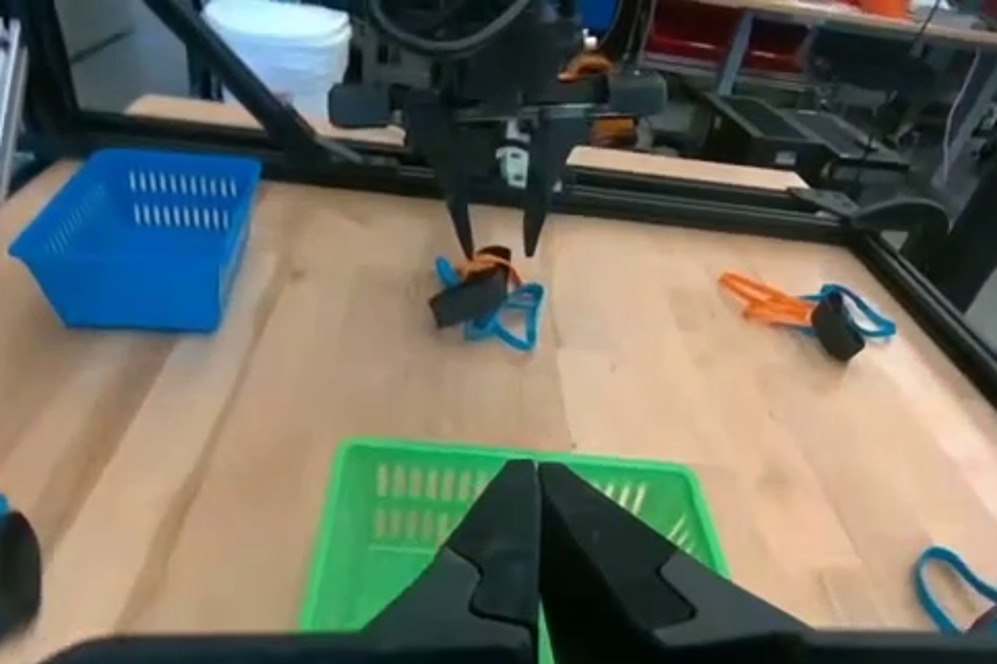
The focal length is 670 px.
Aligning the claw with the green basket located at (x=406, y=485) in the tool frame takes 4 cm to the left and 9 cm down.
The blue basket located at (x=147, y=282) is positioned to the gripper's left.
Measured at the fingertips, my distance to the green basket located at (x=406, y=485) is 18 cm.
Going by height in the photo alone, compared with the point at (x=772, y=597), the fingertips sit higher.
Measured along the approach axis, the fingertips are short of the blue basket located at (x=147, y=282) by 27 cm.
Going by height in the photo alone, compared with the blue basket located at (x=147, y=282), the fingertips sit lower.
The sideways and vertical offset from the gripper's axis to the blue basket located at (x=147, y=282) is 19 cm to the left and 3 cm down.
